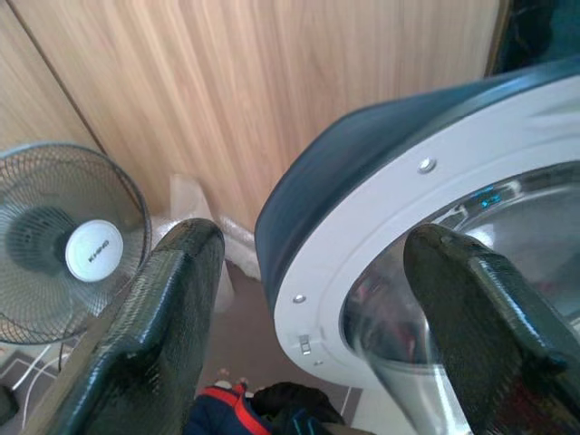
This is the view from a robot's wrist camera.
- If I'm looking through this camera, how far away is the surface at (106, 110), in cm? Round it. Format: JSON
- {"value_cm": 88}
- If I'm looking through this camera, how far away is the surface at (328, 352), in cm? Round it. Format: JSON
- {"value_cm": 42}
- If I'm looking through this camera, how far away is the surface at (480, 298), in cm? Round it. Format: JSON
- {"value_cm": 7}
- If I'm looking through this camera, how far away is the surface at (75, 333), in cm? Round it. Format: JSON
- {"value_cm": 67}
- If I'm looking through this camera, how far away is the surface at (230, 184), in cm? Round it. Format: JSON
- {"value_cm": 89}
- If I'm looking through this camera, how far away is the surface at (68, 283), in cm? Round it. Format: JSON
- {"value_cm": 65}
